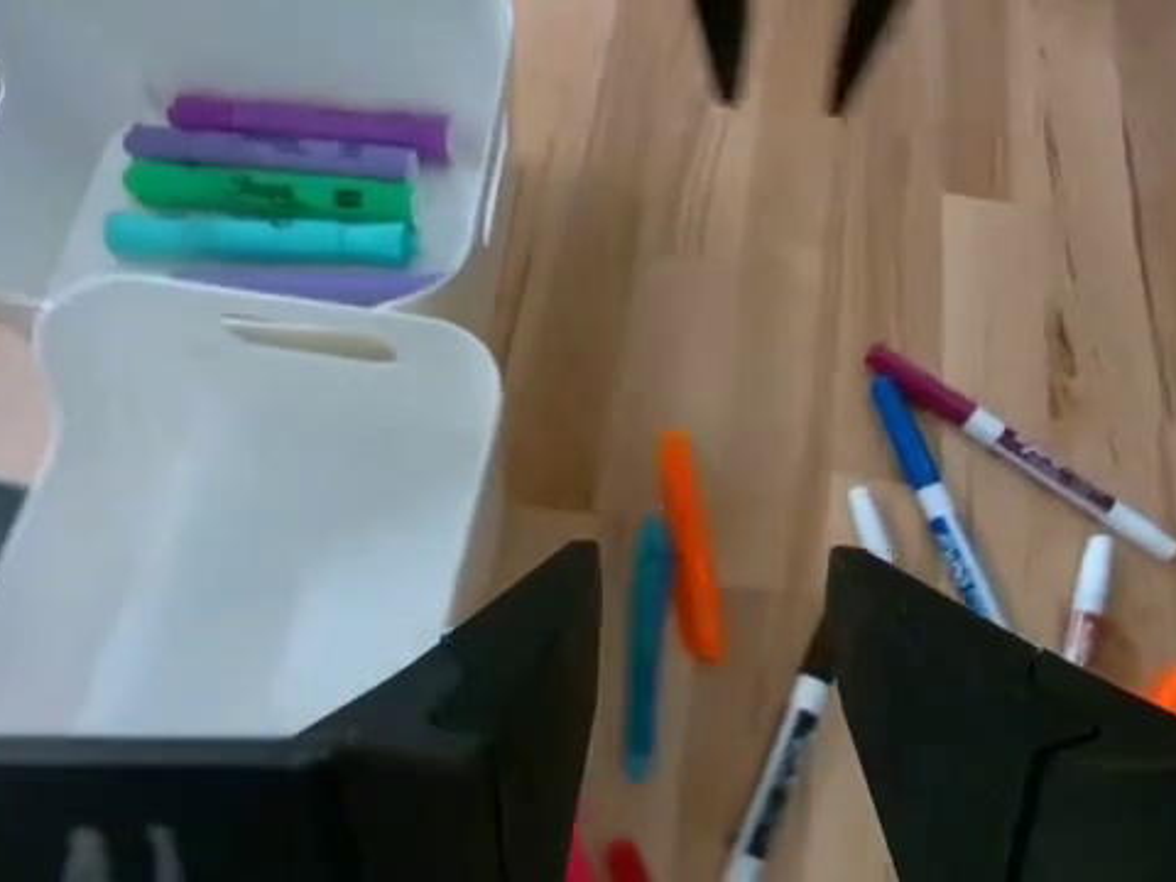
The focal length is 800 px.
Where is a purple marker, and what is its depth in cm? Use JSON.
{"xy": [410, 131], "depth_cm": 33.4}
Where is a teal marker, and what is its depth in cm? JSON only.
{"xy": [148, 236], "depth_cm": 30.8}
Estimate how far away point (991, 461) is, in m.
0.313
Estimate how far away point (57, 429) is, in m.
0.237
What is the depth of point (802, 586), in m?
0.291
